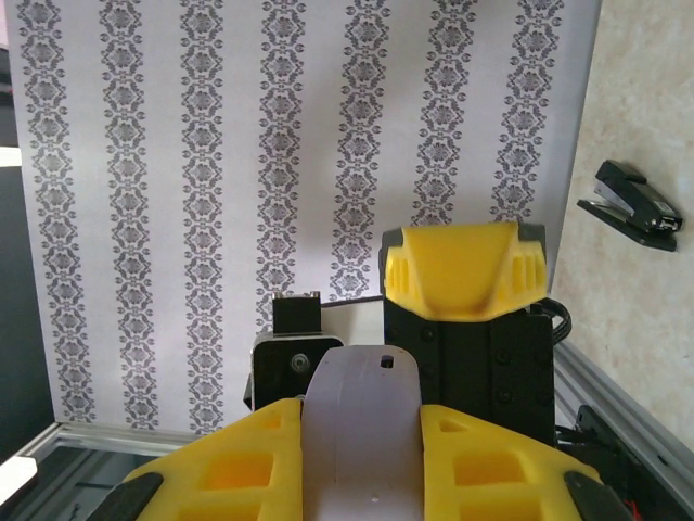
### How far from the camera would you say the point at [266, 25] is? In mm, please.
684

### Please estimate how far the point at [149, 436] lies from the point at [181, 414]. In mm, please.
87

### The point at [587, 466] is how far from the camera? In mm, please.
64

